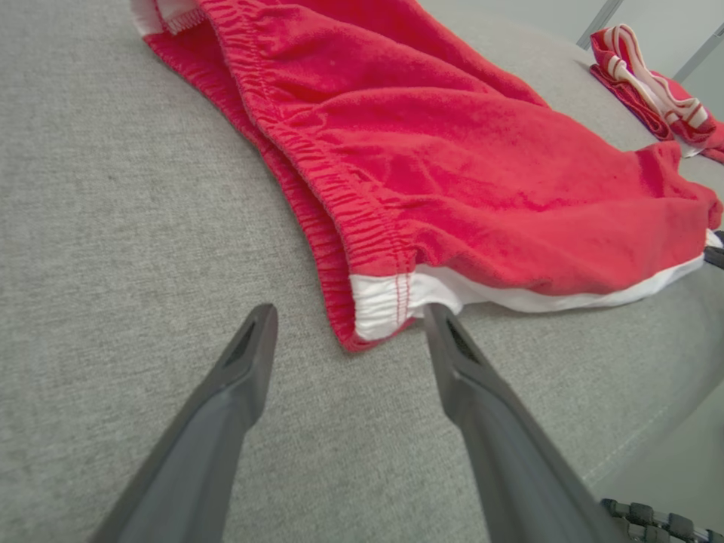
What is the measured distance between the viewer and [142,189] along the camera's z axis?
0.435 ft

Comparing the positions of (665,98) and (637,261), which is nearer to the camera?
(637,261)

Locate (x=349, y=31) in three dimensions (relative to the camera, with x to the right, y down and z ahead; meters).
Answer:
(-0.006, -0.109, 0.165)

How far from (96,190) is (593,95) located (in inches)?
17.30

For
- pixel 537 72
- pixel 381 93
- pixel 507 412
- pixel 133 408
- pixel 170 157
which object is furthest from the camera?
pixel 537 72

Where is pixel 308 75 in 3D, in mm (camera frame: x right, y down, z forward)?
(-24, -88, 164)

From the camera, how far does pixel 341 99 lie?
163 millimetres

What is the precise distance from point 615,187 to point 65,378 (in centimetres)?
28.8

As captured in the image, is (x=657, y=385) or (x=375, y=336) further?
(x=657, y=385)

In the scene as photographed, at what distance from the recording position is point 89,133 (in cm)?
13.7

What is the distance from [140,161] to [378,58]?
0.116 meters

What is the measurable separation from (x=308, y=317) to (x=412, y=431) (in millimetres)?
52

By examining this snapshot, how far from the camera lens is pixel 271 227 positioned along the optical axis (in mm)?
144

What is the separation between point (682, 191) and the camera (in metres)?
0.242

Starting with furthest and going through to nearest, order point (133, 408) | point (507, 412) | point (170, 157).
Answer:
point (170, 157), point (133, 408), point (507, 412)

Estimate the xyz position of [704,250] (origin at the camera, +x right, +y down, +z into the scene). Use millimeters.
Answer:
(226, -14, 242)

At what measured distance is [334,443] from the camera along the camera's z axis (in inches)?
4.55

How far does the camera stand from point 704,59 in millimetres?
956

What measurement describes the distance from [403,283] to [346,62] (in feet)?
0.378

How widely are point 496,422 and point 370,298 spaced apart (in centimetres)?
5.4

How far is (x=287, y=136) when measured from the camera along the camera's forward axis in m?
0.141

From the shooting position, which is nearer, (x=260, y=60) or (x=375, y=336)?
(x=375, y=336)

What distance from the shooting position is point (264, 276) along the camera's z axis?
0.133m
